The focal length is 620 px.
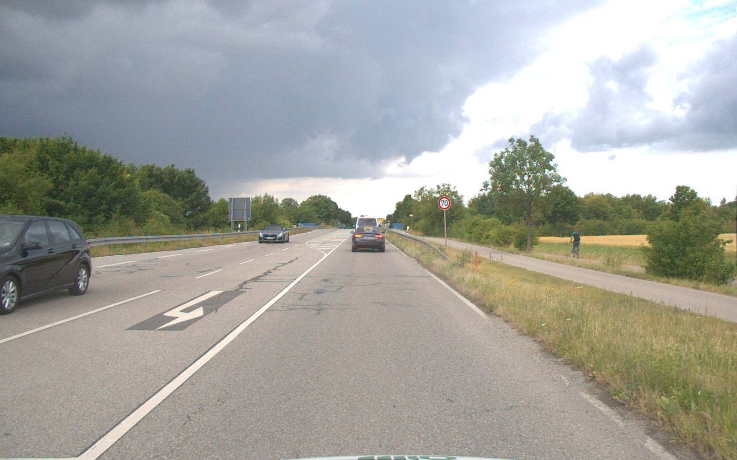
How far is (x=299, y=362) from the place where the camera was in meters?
6.92

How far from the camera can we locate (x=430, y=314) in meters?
10.7

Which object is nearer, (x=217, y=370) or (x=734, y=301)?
(x=217, y=370)

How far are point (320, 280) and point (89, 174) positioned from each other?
2886 cm

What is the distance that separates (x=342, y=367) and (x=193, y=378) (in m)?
1.54

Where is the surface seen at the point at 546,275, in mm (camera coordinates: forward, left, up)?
(19328, -5365, -1476)

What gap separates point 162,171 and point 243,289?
6116 centimetres

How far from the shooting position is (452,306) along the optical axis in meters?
11.8

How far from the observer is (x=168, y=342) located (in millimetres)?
7836

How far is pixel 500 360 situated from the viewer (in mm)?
7048

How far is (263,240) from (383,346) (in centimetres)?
3881

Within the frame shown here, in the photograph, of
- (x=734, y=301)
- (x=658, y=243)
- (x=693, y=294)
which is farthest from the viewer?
(x=658, y=243)

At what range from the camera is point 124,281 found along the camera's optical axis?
15.6m

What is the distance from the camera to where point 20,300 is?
10430mm

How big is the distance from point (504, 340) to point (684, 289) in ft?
30.2

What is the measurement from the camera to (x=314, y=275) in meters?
18.0

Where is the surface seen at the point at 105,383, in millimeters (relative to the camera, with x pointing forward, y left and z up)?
(5927, 2572, -1430)

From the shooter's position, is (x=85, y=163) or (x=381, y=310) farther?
(x=85, y=163)

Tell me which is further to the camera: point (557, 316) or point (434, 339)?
point (557, 316)

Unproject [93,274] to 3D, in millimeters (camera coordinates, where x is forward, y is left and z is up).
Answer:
(13149, 5975, -976)

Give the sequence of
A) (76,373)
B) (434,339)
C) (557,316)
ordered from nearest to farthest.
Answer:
(76,373) < (434,339) < (557,316)

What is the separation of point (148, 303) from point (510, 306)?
259 inches

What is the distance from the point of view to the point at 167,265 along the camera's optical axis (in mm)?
21468
